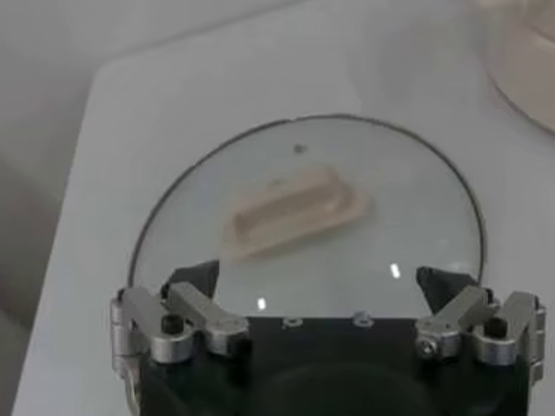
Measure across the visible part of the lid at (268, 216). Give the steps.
Physical size ≈ 27.5 cm
Opposite edges: (151, 216), (479, 216)
Apparent size = 479 − 151 = 328 px
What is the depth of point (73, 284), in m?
0.409
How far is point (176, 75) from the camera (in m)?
0.597
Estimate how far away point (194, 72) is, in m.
0.594
